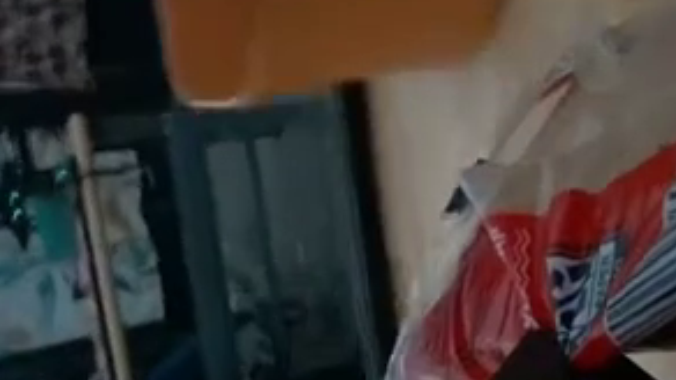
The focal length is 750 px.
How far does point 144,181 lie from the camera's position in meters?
3.29

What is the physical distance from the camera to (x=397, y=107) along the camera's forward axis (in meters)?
0.47

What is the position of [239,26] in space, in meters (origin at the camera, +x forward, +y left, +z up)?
(0.479, 0.056, 0.097)

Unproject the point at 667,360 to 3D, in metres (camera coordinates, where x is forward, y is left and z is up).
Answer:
(0.278, -0.131, -0.068)

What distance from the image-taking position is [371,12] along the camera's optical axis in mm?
345

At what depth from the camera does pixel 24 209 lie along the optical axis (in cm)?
371.3

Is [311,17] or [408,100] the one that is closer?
[311,17]

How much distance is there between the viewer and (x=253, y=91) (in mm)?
357

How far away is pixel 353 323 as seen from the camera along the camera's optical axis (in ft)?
1.77

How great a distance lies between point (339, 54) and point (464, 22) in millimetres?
67

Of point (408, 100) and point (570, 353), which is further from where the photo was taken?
point (408, 100)

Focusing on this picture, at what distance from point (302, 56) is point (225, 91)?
12.8 centimetres

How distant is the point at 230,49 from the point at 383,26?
148 millimetres

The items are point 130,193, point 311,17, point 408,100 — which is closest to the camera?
point 311,17

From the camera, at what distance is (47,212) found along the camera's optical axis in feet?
12.18

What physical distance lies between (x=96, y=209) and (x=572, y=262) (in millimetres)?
3231

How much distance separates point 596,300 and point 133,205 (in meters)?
3.27

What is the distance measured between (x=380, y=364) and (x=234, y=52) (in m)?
0.23

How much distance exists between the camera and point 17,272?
12.023 ft

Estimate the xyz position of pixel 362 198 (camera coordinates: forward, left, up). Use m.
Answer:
(0.528, -0.018, -0.006)

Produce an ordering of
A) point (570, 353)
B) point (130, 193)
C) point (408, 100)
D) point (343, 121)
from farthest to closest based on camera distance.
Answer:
point (130, 193) > point (343, 121) > point (408, 100) > point (570, 353)

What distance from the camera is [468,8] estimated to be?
369 millimetres

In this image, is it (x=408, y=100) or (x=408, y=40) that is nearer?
(x=408, y=40)
